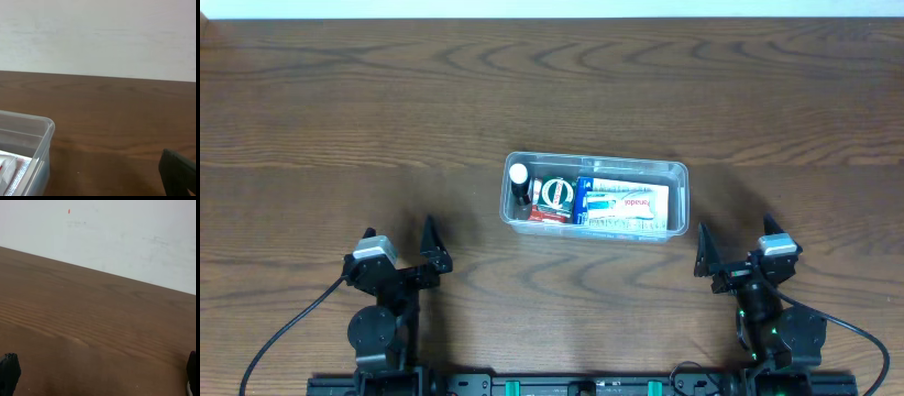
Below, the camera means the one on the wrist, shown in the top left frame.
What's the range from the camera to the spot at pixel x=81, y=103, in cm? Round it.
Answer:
Roughly 46 cm
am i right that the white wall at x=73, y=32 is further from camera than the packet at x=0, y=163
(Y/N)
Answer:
Y
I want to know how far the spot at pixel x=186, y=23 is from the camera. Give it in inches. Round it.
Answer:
Roughly 21 in
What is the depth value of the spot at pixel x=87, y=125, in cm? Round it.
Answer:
Roughly 39 cm
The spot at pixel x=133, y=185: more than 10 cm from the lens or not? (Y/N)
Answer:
Y
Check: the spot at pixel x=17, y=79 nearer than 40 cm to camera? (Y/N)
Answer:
N
